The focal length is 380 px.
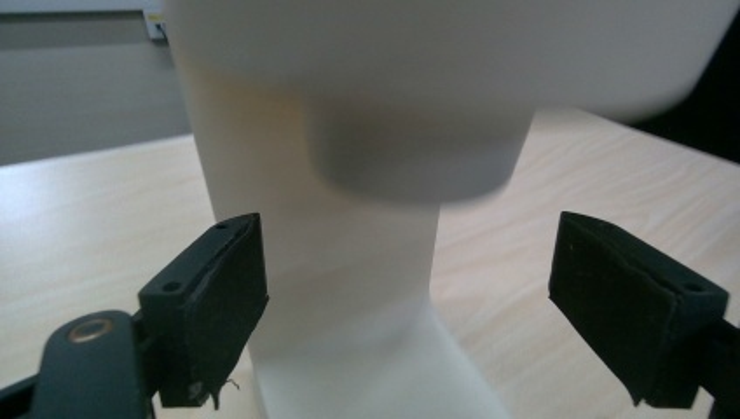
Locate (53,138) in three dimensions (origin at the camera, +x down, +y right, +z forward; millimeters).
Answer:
(-246, -1097, 1299)

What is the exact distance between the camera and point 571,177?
41.1cm

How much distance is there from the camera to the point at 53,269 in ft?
0.899

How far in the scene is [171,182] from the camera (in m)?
0.390

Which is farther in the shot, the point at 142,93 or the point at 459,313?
the point at 142,93

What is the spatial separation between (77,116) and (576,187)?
1573 mm

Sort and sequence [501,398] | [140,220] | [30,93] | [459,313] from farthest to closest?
[30,93] > [140,220] > [459,313] > [501,398]

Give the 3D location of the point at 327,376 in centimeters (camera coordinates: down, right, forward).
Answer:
(8.9, -2.3, 20.2)

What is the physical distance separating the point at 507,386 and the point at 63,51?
1612 millimetres

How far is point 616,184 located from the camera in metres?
0.398

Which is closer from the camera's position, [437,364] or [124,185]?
[437,364]

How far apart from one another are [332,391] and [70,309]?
0.182m

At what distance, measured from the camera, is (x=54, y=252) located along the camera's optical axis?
290 millimetres

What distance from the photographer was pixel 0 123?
1.217m

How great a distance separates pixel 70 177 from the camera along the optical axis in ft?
1.294

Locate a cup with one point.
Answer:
[349,288]

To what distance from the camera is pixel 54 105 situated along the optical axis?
127.2 centimetres

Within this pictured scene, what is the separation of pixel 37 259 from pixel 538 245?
0.388 m
